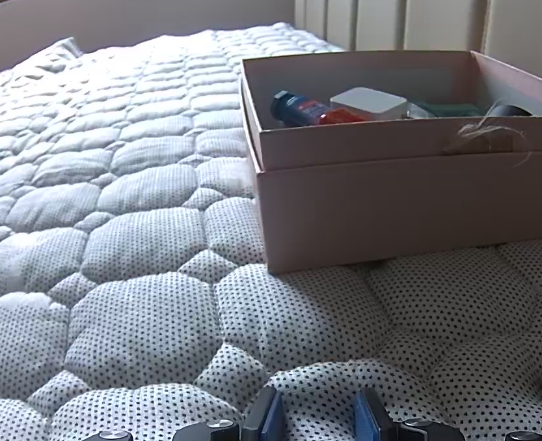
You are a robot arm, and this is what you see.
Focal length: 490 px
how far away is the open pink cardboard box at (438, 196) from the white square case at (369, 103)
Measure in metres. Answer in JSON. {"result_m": 0.114}
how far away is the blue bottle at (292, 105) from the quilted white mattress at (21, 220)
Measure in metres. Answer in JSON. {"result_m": 0.201}
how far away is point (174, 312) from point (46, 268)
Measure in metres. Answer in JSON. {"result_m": 0.094}
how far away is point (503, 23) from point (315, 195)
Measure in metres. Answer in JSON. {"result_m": 0.300}
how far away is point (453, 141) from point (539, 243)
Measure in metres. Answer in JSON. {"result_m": 0.082}
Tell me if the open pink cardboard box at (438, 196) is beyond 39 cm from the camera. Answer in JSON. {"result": false}
